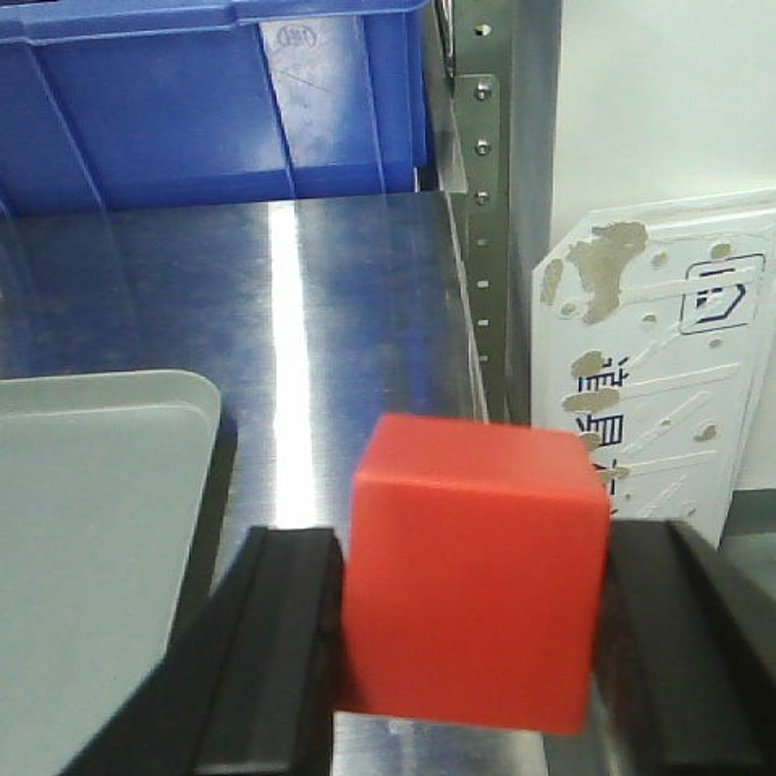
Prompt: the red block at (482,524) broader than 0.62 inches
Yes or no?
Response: Yes

